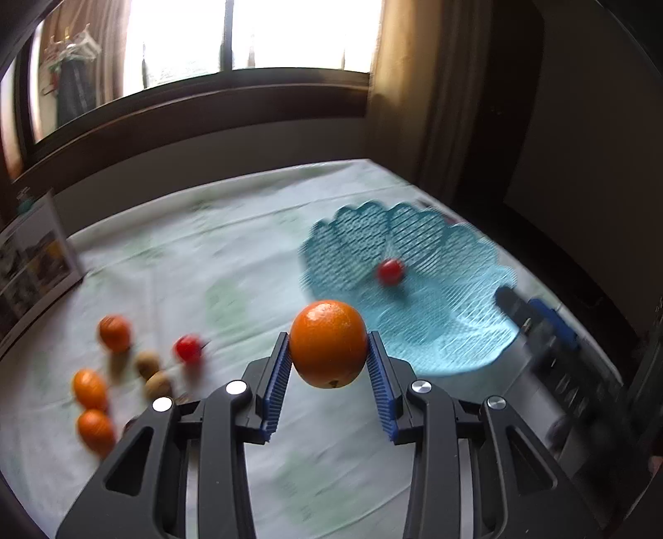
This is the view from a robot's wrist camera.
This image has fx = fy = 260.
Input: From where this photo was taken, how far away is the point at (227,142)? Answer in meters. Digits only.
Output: 0.585
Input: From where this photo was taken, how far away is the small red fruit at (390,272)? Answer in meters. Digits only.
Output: 0.256
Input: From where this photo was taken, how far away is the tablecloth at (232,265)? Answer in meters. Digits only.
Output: 0.278
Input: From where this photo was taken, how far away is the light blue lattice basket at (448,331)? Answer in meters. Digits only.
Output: 0.227
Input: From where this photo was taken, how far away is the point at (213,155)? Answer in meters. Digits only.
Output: 0.584
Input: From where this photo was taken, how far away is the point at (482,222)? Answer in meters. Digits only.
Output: 1.701
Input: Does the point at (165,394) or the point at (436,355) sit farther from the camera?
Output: point at (436,355)
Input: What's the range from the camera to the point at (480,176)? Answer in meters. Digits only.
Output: 1.403
